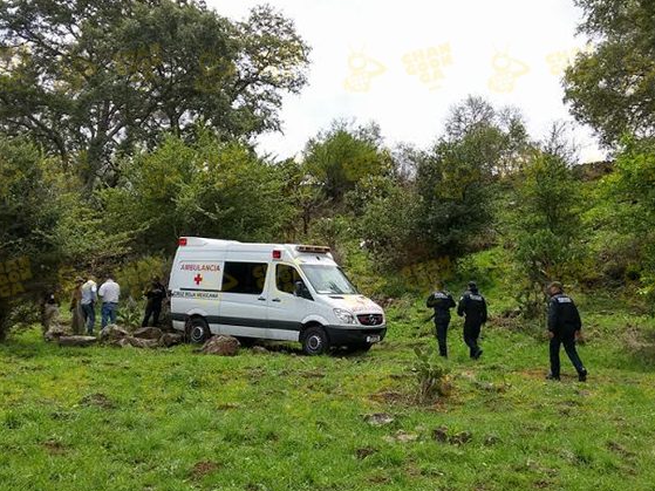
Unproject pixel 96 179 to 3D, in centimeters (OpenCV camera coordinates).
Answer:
(-1195, -340, 3249)

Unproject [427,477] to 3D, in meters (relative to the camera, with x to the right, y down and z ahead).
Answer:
(0.99, 2.31, 6.32)

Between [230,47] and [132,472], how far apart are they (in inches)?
1111

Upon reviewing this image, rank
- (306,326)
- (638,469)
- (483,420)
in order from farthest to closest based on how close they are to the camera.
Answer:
(306,326) → (483,420) → (638,469)

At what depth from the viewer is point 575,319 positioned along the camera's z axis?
1153 centimetres

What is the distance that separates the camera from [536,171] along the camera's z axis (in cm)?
1811

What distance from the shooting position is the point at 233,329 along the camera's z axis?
50.4 ft

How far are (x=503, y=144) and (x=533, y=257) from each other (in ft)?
90.7

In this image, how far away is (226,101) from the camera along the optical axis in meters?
32.3

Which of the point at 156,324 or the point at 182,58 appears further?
the point at 182,58

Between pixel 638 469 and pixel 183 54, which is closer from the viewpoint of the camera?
pixel 638 469

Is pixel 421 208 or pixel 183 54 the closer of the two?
pixel 421 208

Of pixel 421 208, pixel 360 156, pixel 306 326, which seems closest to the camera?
pixel 306 326

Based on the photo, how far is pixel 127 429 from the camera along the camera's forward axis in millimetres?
7901

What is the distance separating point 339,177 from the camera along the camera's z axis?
41.8 metres

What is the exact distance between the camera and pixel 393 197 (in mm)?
26784

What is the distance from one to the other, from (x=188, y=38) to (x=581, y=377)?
24.9m

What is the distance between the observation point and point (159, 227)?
25.9 meters

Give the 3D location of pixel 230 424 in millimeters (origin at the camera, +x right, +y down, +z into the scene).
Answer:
(-1225, 2256, 7957)

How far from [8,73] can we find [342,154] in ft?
65.4

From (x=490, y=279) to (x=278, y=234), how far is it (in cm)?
964

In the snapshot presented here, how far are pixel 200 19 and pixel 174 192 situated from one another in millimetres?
10192

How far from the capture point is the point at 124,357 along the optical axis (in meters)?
13.1
